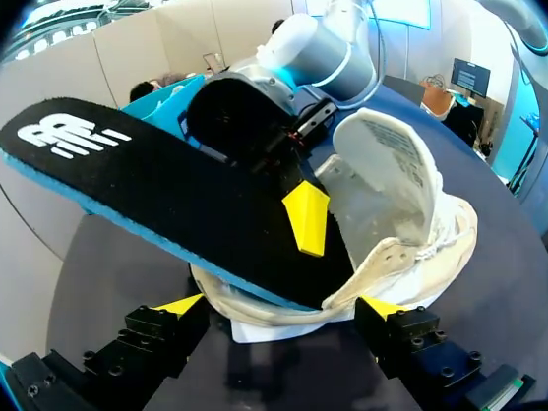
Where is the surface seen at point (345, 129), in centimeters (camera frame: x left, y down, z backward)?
(-4.0, -4.4, -10.8)

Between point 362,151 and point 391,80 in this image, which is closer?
point 362,151

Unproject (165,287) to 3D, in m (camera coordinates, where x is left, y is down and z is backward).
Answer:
(0.131, 0.096, -0.211)

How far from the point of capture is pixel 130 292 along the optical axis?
209 mm

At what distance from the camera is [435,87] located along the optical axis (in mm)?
1106

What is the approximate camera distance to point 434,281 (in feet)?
0.410

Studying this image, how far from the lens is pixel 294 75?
22.9cm

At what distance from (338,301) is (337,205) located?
75 millimetres

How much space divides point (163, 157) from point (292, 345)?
17.5cm

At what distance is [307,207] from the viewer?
11.7cm

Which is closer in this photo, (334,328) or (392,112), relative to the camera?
(334,328)

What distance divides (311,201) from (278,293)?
5.8cm

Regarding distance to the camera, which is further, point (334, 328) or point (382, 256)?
point (334, 328)

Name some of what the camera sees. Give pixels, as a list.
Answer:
- shoe (395,224)
- insole (167,194)

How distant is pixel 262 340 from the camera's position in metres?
0.155

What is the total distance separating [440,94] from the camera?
3.605 feet

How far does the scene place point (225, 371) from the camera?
14.1 centimetres

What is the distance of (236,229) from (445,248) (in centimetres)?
16.5
